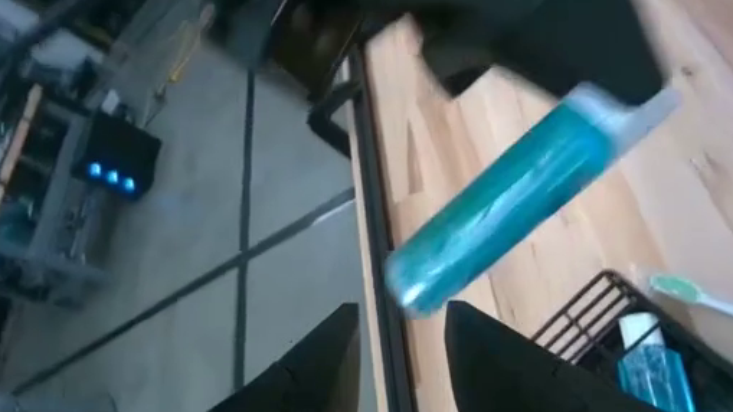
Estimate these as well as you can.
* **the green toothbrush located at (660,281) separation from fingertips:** 0.302 metres
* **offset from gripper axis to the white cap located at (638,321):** right: 0.170 metres and down: 0.101 metres
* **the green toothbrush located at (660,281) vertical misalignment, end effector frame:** down: 0.088 metres
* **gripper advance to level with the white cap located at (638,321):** 0.172 metres
